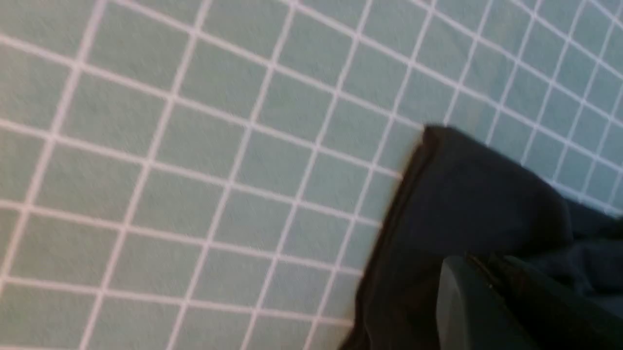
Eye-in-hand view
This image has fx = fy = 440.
viewer distance to the spot at (541, 116) (meters): 0.378
viewer distance to the spot at (152, 215) (meters): 0.255
viewer distance to the spot at (465, 237) (meters): 0.344
